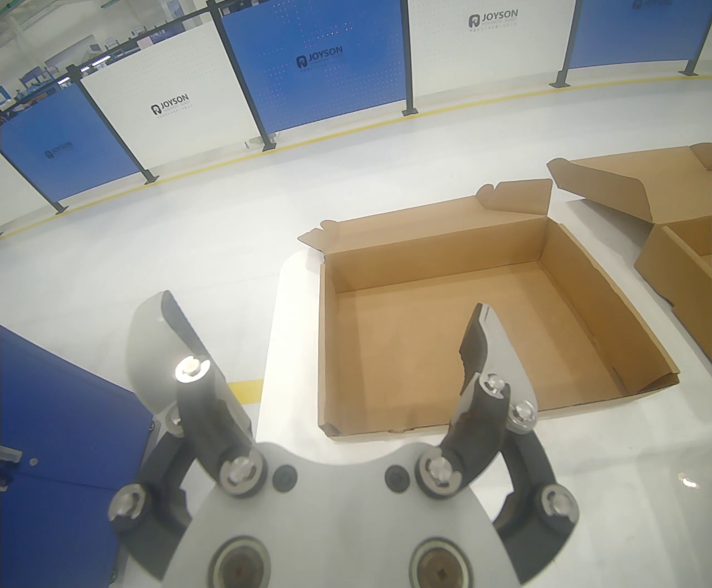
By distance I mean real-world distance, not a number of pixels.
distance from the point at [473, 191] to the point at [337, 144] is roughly 1.47 m
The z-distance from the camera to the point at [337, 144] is 2.55 m.
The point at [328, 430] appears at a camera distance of 0.25 m.
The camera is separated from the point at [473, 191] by 1.69 m.
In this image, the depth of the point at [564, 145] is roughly 1.80 m.
